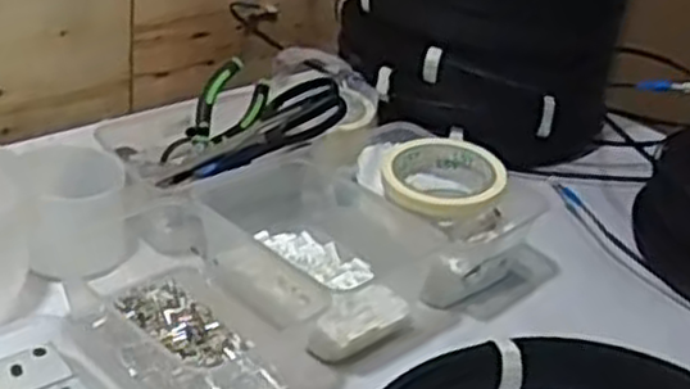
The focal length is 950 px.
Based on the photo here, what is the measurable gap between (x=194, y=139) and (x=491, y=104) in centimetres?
28.3

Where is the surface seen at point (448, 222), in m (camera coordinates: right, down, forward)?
(0.080, 0.022, 0.738)

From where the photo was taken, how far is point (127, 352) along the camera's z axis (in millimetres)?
628

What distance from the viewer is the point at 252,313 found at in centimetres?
70.1

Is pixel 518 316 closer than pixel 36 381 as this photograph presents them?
No

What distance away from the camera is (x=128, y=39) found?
41.83 inches

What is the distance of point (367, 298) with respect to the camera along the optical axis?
709 mm

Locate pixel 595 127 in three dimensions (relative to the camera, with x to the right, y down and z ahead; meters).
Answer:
(0.250, -0.067, 0.956)

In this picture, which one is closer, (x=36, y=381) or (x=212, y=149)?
(x=36, y=381)

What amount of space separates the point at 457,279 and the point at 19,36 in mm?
537

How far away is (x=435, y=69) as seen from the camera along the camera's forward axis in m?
0.88

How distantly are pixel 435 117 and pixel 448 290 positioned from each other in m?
0.24

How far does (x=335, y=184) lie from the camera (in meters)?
0.77

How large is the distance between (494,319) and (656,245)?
0.17 meters

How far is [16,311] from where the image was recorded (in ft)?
2.21

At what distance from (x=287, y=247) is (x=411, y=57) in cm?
24.6

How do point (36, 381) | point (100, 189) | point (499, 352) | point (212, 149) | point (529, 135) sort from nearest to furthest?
point (36, 381), point (499, 352), point (100, 189), point (212, 149), point (529, 135)

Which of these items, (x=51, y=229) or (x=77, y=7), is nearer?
(x=51, y=229)

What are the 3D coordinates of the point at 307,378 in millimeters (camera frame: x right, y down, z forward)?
(-26, 125, 645)

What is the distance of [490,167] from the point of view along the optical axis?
0.77m

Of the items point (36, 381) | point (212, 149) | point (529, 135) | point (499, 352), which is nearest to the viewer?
point (36, 381)

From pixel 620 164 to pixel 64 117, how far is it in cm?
59.5

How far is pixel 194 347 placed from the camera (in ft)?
2.11
